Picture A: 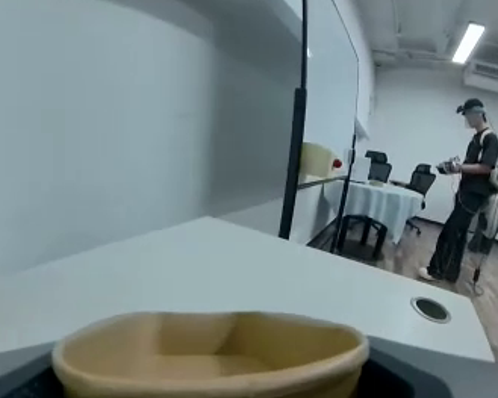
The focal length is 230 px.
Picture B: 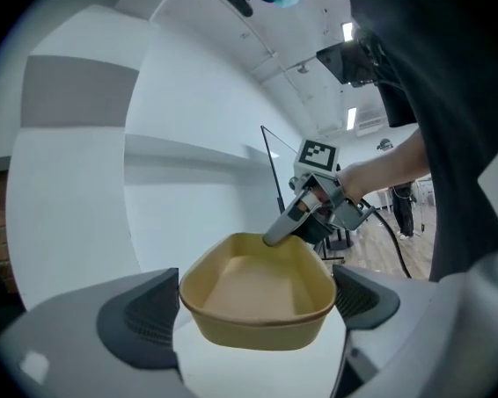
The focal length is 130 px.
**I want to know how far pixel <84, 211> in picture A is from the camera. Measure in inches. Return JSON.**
{"estimate_in": 18.4}

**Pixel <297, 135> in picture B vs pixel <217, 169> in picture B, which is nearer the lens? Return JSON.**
{"estimate": "pixel <217, 169> in picture B"}

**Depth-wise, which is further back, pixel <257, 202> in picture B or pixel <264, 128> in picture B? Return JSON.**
{"estimate": "pixel <257, 202> in picture B"}

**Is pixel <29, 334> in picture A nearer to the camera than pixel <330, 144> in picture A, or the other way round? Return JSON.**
{"estimate": "pixel <29, 334> in picture A"}

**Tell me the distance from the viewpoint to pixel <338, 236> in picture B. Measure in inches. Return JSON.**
{"estimate_in": 100.2}

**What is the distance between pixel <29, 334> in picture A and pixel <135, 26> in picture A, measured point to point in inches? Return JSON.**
{"estimate_in": 27.9}

